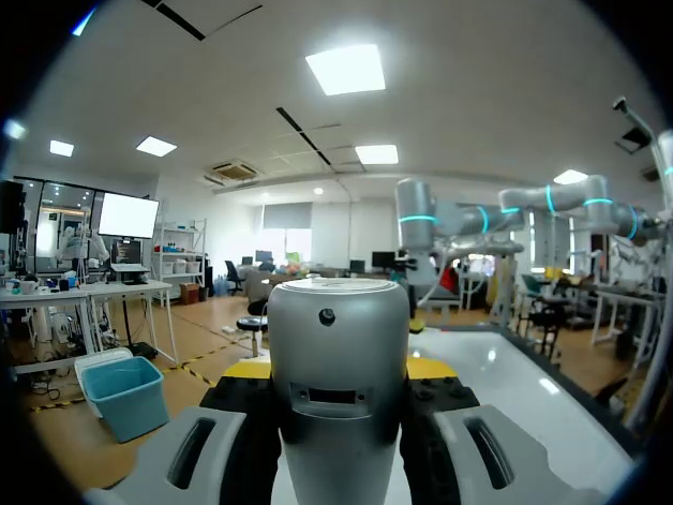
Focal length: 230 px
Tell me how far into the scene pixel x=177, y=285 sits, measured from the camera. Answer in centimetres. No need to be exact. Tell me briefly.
The camera is 372 centimetres from pixel x=177, y=285.

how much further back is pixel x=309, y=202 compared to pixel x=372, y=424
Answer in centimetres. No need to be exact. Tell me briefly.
Just about 535 centimetres.

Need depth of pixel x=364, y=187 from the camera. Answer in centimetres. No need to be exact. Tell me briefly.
Roughly 456 centimetres from the viewpoint.

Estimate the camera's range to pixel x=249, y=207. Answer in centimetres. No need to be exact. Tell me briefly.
Pixel x=249, y=207 sits about 579 centimetres away.

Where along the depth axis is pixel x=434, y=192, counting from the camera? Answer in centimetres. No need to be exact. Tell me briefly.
Maybe 442 centimetres.

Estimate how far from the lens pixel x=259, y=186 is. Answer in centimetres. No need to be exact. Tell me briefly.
I'd estimate 456 centimetres.

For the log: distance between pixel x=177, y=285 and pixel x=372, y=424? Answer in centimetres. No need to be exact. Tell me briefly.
Roughly 491 centimetres in a straight line.

